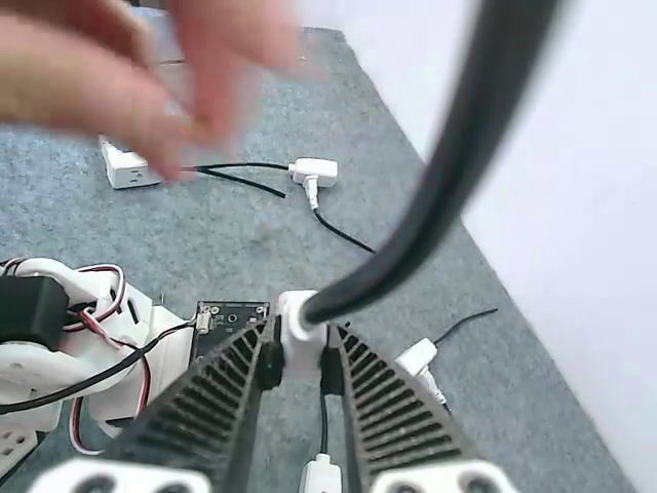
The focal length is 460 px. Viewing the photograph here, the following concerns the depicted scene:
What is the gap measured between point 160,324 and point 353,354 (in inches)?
7.58

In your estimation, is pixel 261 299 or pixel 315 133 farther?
pixel 315 133

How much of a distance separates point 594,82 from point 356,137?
0.916 ft

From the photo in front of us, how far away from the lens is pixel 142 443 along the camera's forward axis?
79 mm

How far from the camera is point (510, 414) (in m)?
0.476

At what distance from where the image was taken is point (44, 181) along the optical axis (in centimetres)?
41.7

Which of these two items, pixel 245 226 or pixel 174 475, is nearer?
pixel 174 475

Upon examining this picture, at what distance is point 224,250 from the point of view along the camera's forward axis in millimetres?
448

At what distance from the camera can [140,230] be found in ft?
1.396

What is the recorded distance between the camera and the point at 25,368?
7.66 inches

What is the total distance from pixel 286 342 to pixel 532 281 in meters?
0.493

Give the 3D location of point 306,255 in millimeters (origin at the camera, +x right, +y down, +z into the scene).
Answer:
(-34, 8, 482)

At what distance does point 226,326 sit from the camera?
9.53 inches

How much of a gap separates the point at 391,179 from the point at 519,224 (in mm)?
166

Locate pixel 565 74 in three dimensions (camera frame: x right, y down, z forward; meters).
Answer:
(0.232, -0.177, 0.477)

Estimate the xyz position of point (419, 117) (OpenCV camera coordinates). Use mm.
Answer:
(112, -181, 645)

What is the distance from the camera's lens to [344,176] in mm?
567

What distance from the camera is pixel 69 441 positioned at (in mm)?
320

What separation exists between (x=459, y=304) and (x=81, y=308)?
40.0 cm

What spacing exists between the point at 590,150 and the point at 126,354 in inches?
17.99

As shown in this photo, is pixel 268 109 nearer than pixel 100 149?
No

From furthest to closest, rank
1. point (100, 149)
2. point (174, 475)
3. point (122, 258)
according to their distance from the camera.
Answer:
point (100, 149) > point (122, 258) > point (174, 475)

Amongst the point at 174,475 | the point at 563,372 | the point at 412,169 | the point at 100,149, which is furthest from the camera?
the point at 412,169
